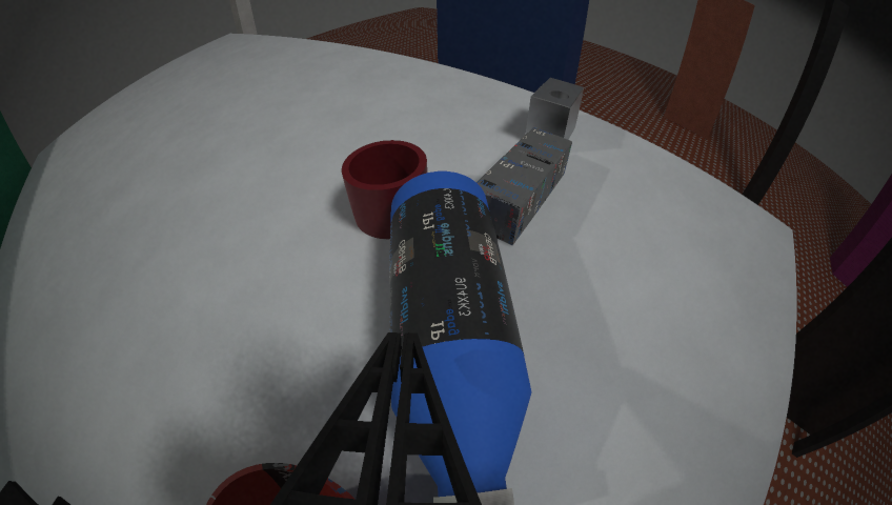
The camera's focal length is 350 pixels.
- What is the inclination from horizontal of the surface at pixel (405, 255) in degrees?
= 42
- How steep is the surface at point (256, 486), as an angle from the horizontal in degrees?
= 62
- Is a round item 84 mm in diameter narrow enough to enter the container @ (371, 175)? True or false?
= False
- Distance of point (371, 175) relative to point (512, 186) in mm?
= 102
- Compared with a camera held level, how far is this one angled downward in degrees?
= 50
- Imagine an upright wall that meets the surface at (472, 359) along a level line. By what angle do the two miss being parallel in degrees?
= 83
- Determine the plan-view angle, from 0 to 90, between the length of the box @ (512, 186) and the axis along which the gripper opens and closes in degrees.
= 54
